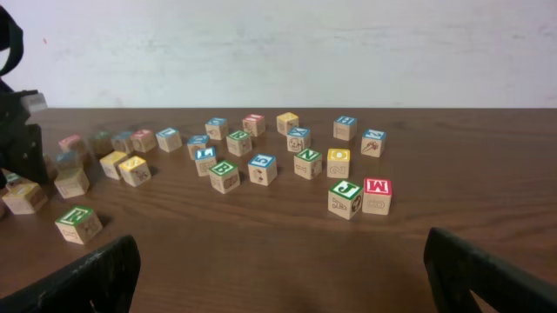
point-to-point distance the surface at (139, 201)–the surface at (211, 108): 32.5 centimeters
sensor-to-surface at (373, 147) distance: 43.0 centimeters
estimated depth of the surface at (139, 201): 39.0 centimeters
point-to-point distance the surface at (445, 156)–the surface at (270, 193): 27.0 centimeters
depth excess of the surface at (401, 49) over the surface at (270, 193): 14.7 centimeters
